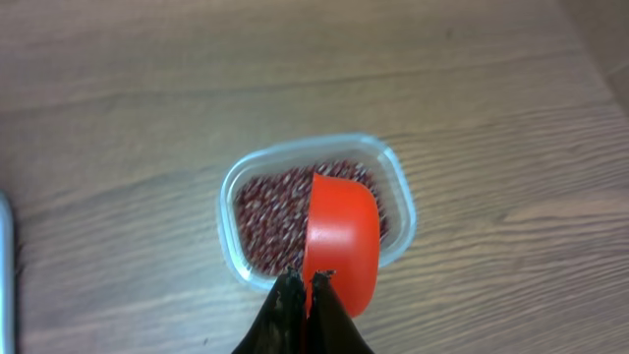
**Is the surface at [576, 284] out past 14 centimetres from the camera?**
Yes.

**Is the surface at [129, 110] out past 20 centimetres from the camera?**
Yes.

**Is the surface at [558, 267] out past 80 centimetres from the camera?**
No.

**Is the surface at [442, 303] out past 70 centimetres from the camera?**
No.

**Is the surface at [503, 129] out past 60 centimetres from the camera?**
No.

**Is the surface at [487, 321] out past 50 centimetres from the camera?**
No.

